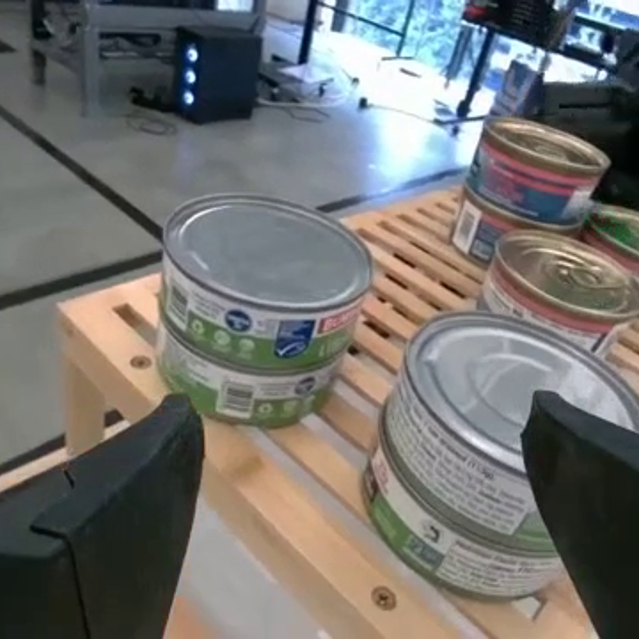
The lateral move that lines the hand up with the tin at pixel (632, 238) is 0.213 metres to the right.
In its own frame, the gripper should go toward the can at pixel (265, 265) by 0.027 metres to the left and 0.001 metres up.
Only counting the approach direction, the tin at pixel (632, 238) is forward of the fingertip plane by 0.296 metres.
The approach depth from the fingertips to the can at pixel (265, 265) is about 0.120 metres.
